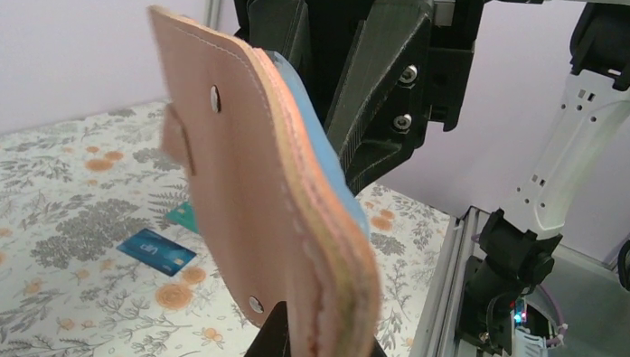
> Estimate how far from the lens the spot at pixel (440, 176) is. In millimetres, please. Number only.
859
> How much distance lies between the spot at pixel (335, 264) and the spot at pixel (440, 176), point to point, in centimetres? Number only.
84.1
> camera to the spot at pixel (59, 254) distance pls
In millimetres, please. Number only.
448
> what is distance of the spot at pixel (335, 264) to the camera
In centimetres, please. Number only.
6.3
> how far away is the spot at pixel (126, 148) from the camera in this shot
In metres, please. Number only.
0.693
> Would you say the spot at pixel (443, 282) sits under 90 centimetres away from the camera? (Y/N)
Y.
